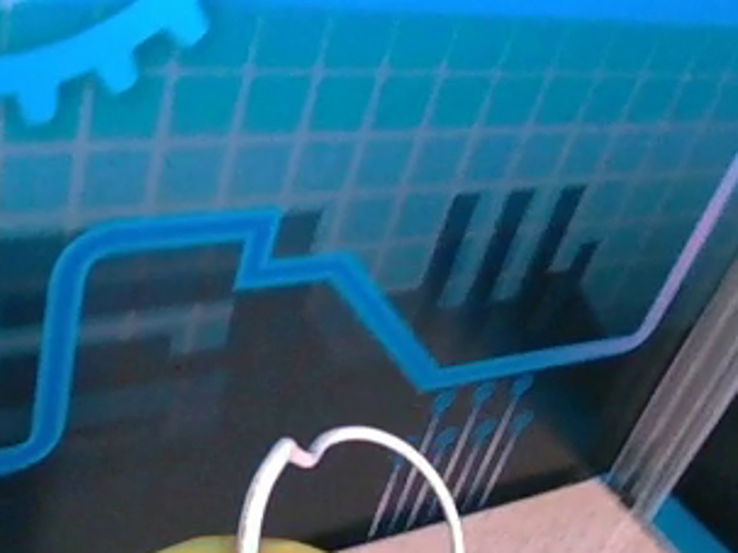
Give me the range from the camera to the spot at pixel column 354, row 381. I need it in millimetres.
Approximately 603 mm.
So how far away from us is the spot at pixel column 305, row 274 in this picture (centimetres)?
The depth is 52.1 cm.
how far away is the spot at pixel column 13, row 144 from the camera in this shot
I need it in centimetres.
The depth is 37.7 cm.
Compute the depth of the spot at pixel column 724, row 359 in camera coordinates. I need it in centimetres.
Maybe 79.8 cm.
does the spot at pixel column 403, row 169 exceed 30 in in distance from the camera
No
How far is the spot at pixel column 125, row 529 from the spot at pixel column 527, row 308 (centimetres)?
Close to 29.9 cm.
